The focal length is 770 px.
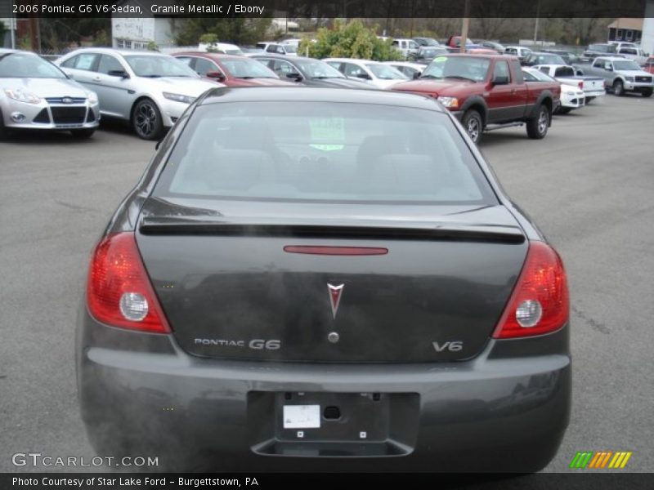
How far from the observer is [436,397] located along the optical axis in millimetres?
2484

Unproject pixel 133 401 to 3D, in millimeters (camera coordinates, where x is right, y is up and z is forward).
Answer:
(-630, -510, 2496)

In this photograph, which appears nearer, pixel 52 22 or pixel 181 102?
pixel 181 102

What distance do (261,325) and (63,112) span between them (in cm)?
1081

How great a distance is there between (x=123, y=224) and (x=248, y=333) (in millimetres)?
667

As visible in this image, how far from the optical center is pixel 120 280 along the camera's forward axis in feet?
8.61

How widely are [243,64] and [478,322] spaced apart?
48.3 feet

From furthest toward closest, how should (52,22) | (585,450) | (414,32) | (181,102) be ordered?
1. (414,32)
2. (52,22)
3. (181,102)
4. (585,450)

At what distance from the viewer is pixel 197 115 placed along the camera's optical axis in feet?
12.1

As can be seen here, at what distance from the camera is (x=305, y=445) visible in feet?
8.24

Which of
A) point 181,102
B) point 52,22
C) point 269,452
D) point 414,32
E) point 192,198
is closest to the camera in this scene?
point 269,452

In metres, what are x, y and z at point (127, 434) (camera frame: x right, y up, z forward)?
(-0.66, -0.63, 2.54)

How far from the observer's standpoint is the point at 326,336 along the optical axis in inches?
99.3

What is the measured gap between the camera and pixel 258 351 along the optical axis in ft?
8.30

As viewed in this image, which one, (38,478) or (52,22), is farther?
(52,22)

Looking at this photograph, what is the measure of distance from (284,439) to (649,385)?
8.51ft

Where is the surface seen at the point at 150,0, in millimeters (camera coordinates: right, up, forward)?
(-11092, 15344, 48031)

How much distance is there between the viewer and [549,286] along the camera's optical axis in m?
2.72

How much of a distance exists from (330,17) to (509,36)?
23100 mm

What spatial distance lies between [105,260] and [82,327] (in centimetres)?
26

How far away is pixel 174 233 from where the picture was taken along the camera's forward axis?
2615 mm

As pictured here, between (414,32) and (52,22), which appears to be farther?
(414,32)

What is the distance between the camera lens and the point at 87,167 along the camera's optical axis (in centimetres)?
1052
